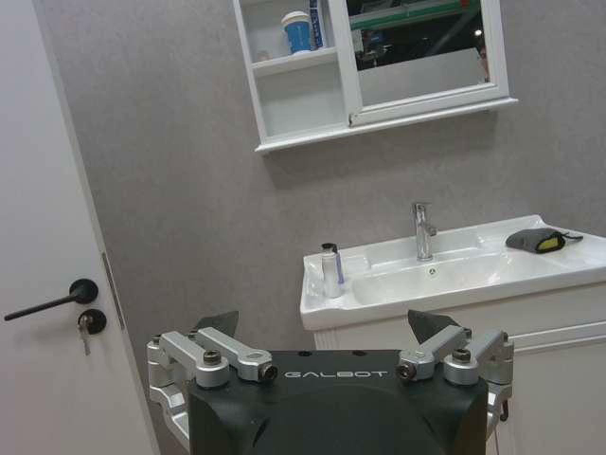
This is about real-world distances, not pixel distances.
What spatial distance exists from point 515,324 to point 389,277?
399mm

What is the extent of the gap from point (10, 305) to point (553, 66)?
1599 mm

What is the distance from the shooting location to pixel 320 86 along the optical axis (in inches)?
47.52

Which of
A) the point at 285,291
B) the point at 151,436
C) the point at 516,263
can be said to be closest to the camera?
the point at 151,436

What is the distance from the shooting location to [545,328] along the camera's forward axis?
2.747 feet

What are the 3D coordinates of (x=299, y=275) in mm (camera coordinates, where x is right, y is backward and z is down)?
(-18, -1306, 151)

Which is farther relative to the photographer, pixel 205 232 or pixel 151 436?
pixel 205 232

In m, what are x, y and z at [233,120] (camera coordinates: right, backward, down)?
(-0.238, -1.237, -0.371)

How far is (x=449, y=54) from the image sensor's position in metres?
1.110

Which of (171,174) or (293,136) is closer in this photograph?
(293,136)

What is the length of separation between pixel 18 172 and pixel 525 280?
1.066 m

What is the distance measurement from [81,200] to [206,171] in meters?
0.562

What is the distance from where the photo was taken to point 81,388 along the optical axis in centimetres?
75.8

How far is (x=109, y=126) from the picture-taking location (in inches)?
49.41

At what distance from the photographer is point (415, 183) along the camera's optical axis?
1247 millimetres

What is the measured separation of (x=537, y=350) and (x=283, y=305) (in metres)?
0.776

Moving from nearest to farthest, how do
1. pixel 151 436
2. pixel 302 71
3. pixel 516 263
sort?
pixel 151 436 → pixel 516 263 → pixel 302 71

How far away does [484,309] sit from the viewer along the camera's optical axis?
83.2 cm

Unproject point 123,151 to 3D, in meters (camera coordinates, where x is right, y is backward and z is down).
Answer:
(-0.620, -1.265, -0.277)

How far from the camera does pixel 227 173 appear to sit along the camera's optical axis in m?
1.263

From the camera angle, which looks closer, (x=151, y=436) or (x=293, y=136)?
(x=151, y=436)

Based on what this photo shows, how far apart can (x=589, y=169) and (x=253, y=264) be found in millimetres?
1175

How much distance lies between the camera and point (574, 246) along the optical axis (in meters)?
1.018
